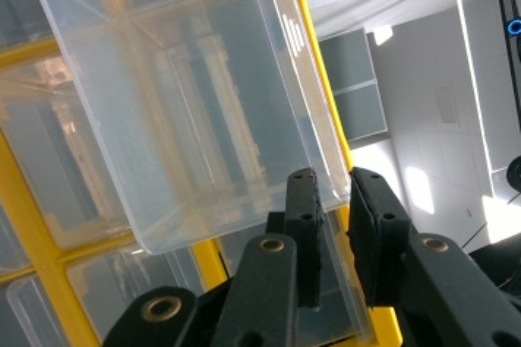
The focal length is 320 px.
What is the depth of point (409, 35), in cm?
258.2
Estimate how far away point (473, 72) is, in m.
2.078
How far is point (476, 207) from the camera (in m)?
2.566
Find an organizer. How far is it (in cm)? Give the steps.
Position in the image: (40, 112)
Endpoints: (21, 65), (90, 241)
Span in pixels = sqrt((90 - 21)**2 + (241 - 65)**2) = 189 px
Actual span ~ 11.1 cm
Depth = focal length * actual span / span in pixels = 320 * 11.1 / 189 = 18.8 cm
